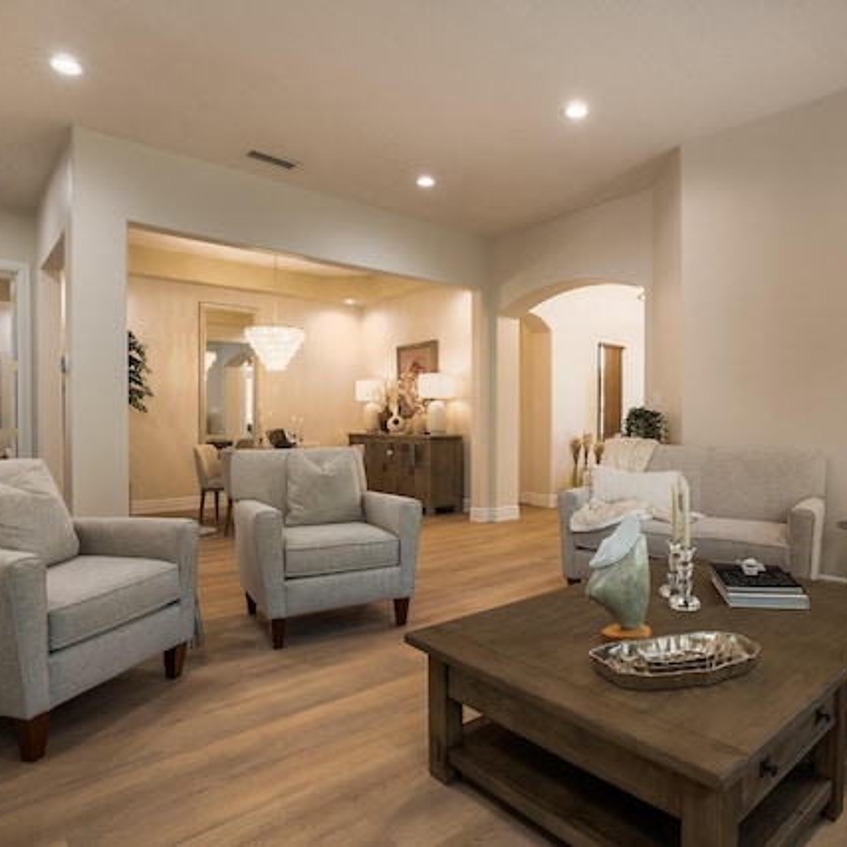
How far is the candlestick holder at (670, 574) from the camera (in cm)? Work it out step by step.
Endpoints: (677, 542), (666, 599)
True span ≈ 19.9 cm
Span in pixels = √((677 - 666)² + (599 - 542)²) = 58 px
Focal length ≈ 600 px
Distance from the camera = focal length × true span / span in pixels = 600 × 19.9 / 58 = 205.9 cm
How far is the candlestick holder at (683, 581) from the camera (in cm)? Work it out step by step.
Endpoints: (678, 543), (685, 611)
True span ≈ 22.8 cm
Span in pixels = √((685 - 678)² + (611 - 543)²) = 68 px
Distance from the camera = focal length × true span / span in pixels = 600 × 22.8 / 68 = 201.2 cm
